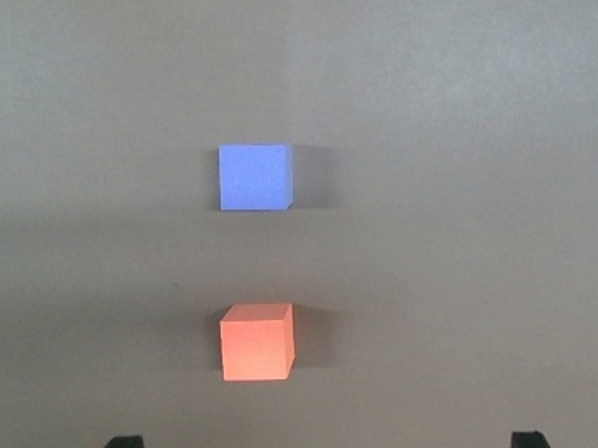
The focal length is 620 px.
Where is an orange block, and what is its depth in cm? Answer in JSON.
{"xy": [258, 332], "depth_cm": 59.6}
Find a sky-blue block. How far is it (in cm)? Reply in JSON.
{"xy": [255, 168], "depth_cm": 56.8}
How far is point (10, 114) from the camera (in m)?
0.627
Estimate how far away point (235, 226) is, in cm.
64.1
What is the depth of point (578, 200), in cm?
63.0
